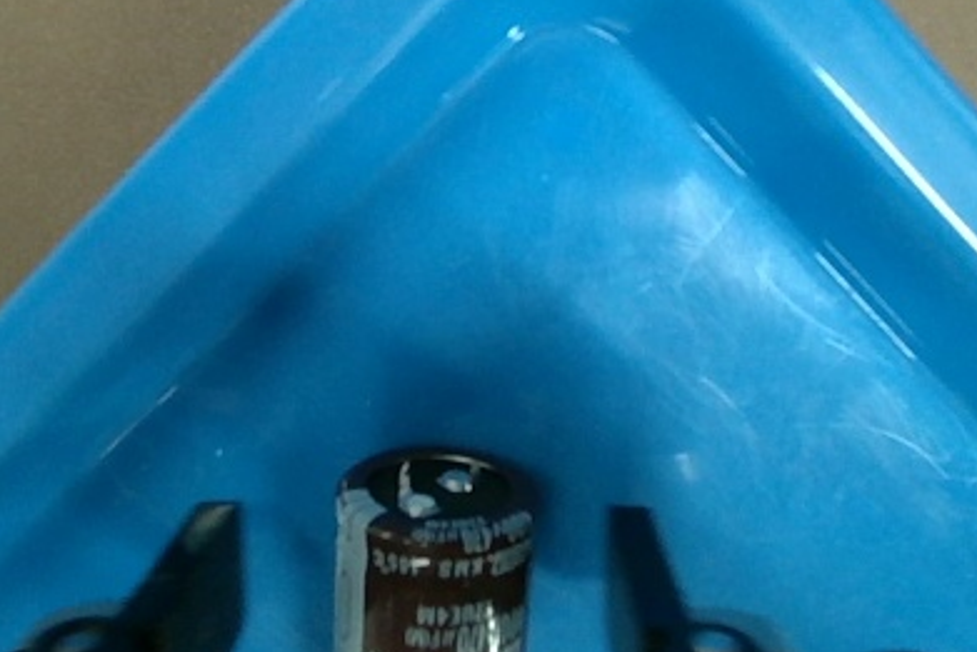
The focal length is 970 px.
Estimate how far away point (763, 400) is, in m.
0.16
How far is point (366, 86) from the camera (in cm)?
11.8
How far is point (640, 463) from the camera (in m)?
0.16
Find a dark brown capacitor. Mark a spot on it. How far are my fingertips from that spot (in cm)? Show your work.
Where the fingertips would meet: at (422, 584), depth ≈ 16.4 cm
Dark brown capacitor: at (438, 633), depth ≈ 13.3 cm
Ahead = object depth - fingertip depth = 13.3 - 16.4 = -3.1 cm
Right of the fingertips ≈ 0.4 cm
Down from the fingertips ≈ -0.5 cm
Distance = √(ahead² + right² + down²) = √((-3.1)² + 0.4² + (-0.5)²) = 3.2 cm
